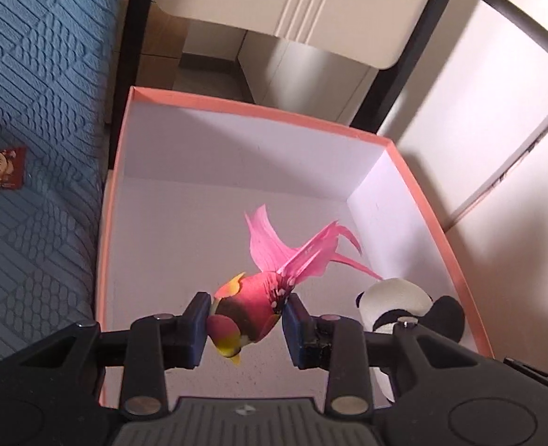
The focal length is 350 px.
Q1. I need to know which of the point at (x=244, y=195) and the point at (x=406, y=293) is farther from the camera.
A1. the point at (x=244, y=195)

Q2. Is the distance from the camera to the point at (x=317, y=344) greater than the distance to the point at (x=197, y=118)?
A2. no

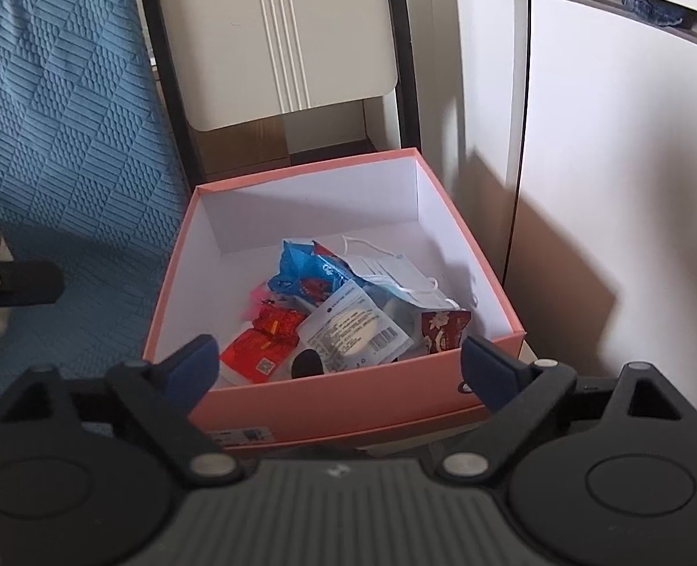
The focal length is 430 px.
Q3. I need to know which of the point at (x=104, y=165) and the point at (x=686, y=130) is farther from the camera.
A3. the point at (x=104, y=165)

